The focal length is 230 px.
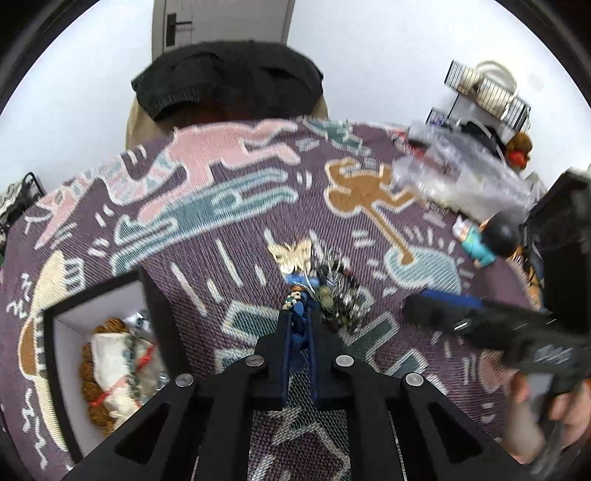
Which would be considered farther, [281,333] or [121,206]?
[121,206]

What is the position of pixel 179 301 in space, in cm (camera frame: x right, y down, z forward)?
(-9.8, 3.7, 16.8)

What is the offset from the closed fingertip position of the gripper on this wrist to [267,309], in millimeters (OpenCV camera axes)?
(-24, 7, 48)

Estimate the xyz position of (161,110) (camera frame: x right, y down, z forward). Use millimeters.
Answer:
(-270, -291, 320)

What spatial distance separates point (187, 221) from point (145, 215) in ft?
0.190

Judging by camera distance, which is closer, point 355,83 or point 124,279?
point 124,279

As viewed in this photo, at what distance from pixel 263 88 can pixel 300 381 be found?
0.551m

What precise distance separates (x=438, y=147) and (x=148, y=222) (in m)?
0.442

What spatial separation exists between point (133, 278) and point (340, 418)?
0.574 ft

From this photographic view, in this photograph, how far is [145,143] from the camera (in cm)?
24.9

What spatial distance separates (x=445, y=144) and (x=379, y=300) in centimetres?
33.8

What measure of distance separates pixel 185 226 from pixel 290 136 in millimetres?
235

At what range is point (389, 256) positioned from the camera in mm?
232

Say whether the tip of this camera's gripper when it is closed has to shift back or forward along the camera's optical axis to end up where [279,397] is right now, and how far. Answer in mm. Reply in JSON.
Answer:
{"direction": "back", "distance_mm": 65}

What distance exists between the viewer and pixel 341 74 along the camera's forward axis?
34.32 inches

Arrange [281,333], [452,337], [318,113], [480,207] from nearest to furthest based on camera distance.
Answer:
[281,333], [452,337], [480,207], [318,113]

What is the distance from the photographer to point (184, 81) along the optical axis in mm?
324

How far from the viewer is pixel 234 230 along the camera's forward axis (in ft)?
0.718

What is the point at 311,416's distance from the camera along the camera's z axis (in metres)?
0.135

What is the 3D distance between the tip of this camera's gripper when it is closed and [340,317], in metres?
0.054

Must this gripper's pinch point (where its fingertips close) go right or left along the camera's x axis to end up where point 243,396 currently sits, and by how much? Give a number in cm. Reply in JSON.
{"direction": "left", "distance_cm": 1.7}

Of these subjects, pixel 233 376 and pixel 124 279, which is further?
pixel 124 279

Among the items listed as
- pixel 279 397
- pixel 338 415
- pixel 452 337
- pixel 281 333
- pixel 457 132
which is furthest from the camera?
pixel 457 132

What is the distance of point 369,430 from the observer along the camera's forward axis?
4.7 centimetres

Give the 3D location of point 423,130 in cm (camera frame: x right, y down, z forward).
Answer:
(21.6, -21.9, 30.3)

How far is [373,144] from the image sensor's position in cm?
38.4

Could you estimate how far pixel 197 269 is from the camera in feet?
0.617
